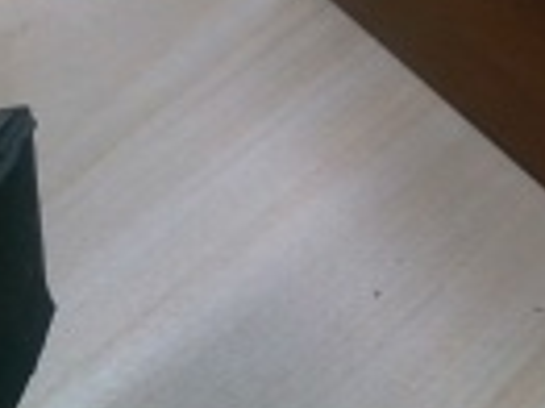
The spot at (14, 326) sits 9.0 centimetres from the camera.
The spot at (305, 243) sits 15.9 centimetres from the camera.
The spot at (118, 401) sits 14.4 centimetres from the camera.
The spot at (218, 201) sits 16.1 centimetres from the camera.
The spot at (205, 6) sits 18.1 centimetres from the camera.
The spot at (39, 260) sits 9.5 centimetres from the camera.
